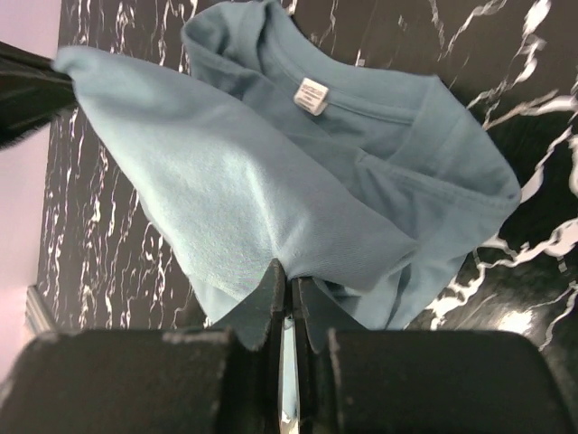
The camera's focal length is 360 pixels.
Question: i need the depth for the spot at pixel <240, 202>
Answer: 17.3 cm

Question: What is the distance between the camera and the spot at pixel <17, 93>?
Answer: 22.2 cm

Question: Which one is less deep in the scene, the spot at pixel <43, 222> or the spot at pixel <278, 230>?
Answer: the spot at pixel <278, 230>

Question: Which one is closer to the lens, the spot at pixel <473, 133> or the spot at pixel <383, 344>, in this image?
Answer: the spot at pixel <383, 344>

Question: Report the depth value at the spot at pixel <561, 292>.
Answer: 17.4 cm

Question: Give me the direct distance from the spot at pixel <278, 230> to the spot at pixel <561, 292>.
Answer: 14.5 cm

